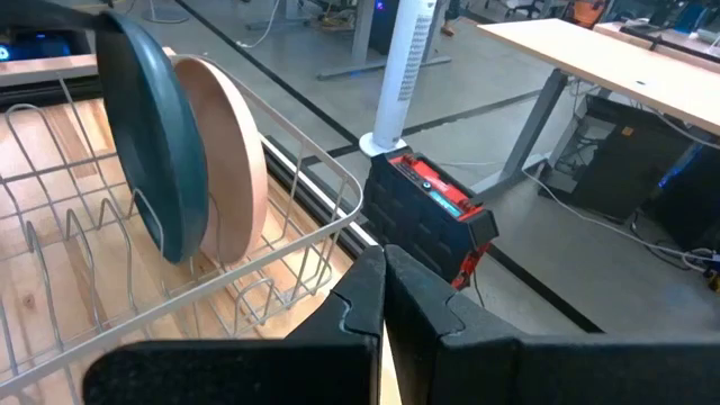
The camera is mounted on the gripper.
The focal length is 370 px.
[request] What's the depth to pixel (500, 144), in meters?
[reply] 2.390
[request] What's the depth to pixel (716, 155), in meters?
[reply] 1.702
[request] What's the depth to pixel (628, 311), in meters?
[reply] 1.513
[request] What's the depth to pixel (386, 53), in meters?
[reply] 3.206
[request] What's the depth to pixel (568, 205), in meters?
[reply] 2.010
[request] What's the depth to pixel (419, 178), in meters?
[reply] 1.329
